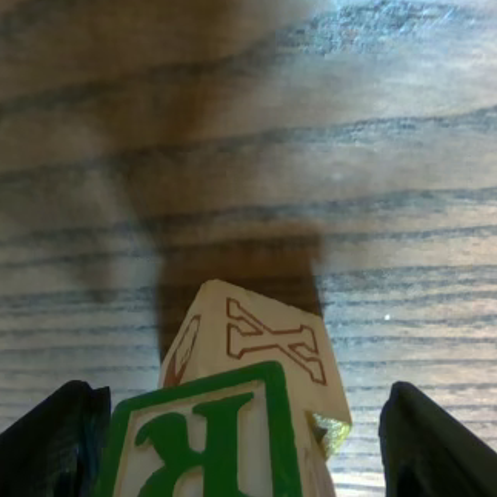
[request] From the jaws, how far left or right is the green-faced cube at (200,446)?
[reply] left by 0.3 cm
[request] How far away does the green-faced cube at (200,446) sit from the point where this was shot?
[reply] 7.0 cm
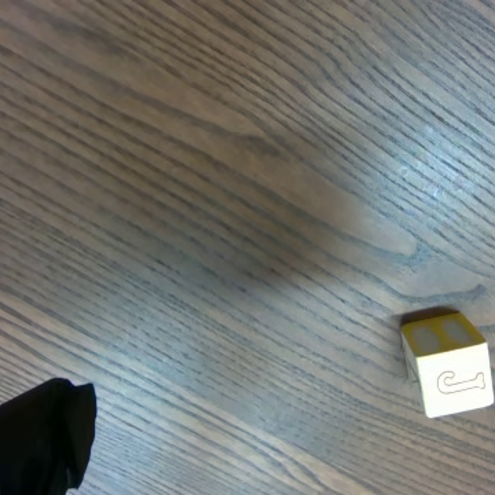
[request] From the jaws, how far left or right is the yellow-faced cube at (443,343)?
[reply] right by 6.1 cm
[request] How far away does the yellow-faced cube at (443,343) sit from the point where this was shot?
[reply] 18.7 cm
